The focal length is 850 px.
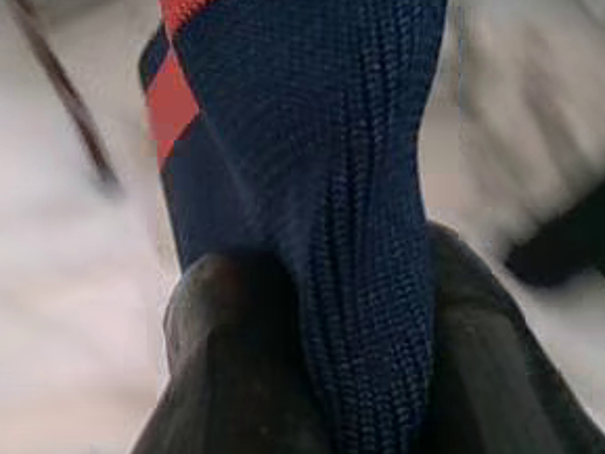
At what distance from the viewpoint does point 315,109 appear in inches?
2.64

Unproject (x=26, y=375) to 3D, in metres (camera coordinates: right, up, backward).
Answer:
(-0.315, -0.170, -0.928)

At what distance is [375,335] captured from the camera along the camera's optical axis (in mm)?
64

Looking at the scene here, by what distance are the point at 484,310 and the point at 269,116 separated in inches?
0.91

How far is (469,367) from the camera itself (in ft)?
0.21

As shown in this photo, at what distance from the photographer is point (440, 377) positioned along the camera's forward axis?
0.208 ft

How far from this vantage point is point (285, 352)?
63mm

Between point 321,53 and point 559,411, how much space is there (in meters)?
0.03

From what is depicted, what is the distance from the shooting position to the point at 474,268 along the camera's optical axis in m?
0.07

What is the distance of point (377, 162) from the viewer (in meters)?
0.07

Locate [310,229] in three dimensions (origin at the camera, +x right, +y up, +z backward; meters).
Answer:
(0.001, 0.000, -0.066)

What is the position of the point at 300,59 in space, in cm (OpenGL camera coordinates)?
(0.0, 1.3, -6.8)

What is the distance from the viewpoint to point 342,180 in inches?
2.59

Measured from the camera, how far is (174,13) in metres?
0.08
